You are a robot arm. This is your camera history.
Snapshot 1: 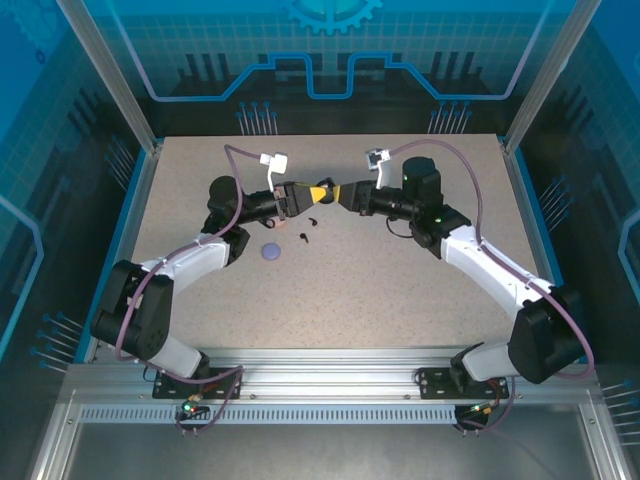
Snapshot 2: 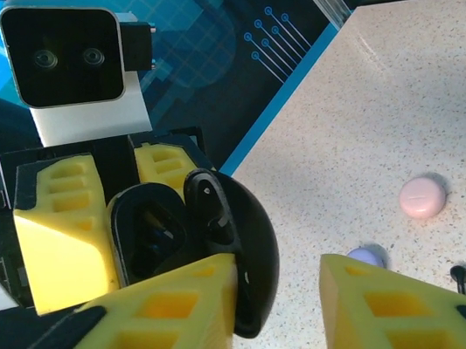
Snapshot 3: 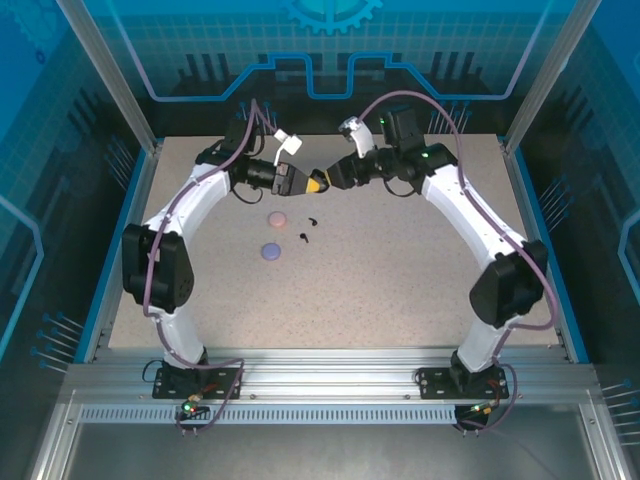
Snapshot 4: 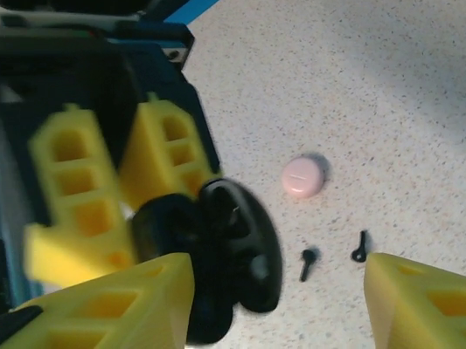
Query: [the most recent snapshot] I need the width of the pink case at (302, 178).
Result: 48 mm.
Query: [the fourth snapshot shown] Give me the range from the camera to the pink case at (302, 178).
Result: 388 mm.
